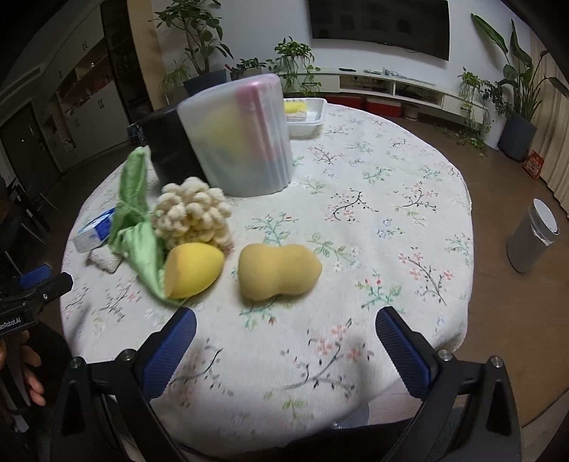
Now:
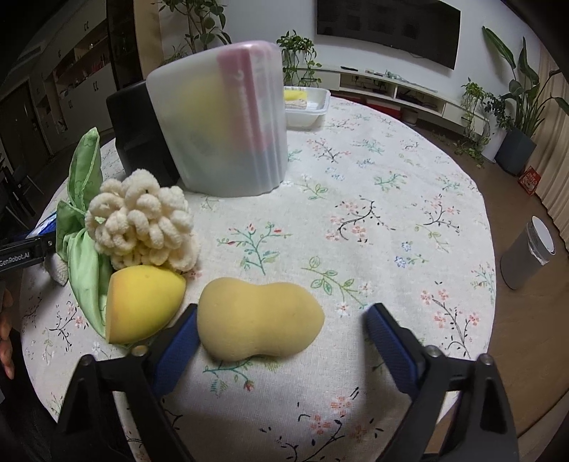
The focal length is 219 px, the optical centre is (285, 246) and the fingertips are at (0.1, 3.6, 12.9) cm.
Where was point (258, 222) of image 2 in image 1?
[274, 212]
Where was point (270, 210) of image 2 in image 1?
[282, 203]
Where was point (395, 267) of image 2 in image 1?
[377, 237]
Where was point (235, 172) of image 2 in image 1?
[253, 178]
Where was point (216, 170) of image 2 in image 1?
[239, 176]
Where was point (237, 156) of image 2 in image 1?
[254, 165]
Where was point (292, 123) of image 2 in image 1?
[295, 133]
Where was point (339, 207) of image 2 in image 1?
[334, 198]
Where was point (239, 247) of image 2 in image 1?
[261, 230]
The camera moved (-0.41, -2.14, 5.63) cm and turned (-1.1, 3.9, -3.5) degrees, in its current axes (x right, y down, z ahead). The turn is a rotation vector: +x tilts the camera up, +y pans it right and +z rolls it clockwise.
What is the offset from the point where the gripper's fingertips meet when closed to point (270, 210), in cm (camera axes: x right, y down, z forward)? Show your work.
Same point in image 1: (282, 203)
Lens distortion: too large to triangulate
Depth ~ 17.1 cm
Right of the camera = (x - centre x) * depth / focal length = (270 - 285) * 17.1 / 219 = -1.2 cm
Down from the camera = (y - centre y) * depth / focal length = (210 - 246) * 17.1 / 219 = -2.8 cm
From the fingertips = (right, down, depth) - fingertips = (-1.2, -2.8, 17.1) - (0.1, 3.6, 12.9) = (-1.3, -6.4, 4.2) cm
Would closing now pinch that exact spot? no
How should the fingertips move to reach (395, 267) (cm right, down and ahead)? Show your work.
Same point in image 1: (377, 237)
Lens distortion: small
With the camera's turn undone = (377, 237) rotated by (1.1, -3.9, 3.5) degrees = (360, 238)
Parallax in x = 360 - 395 = -35 px
Pixels from centre = 360 - 285 = 75 px
Depth = (focal length * move right - pixels from centre * move ahead) / parallax = (219 * (-0.41) - 75 * 5.63) / (-35) = (-89.79 - 422.25) / (-35) = -512.04 / (-35) = 14.6 cm
Right of the camera ~ 8.1 cm
Down from the camera ~ 1.5 cm
From the fingertips = (right, down, depth) - fingertips = (8.1, 1.5, 14.6) - (0.1, 3.6, 12.9) = (8.0, -2.1, 1.7) cm
Would closing now pinch that exact spot? no
